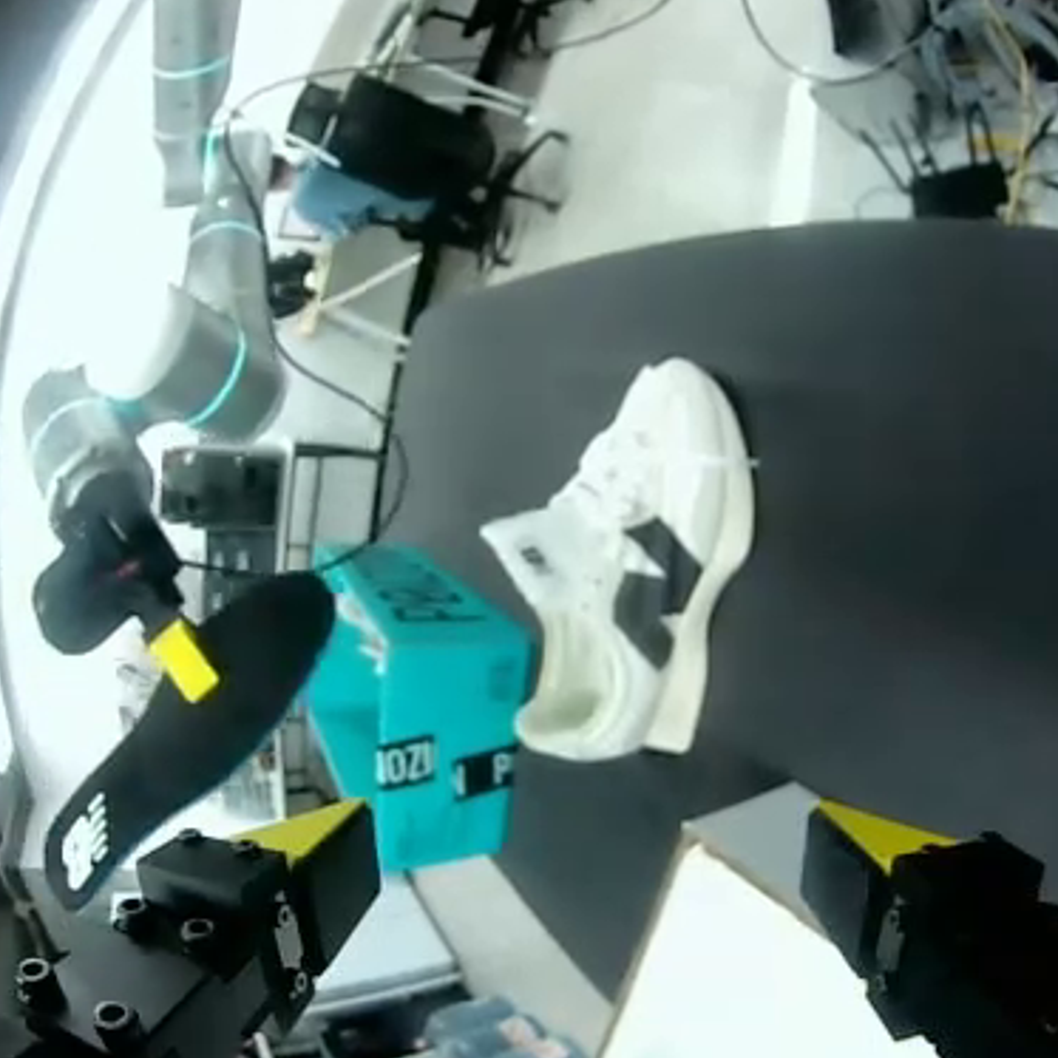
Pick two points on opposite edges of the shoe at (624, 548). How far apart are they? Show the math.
Actual size ≈ 23.5 cm
Edges: (604, 429), (660, 751)
Size in pixels = sqrt((660 - 604)^2 + (751 - 429)^2) = 327 px
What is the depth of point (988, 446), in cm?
26.1
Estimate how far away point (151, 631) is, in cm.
26.5
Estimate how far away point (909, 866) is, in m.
0.071
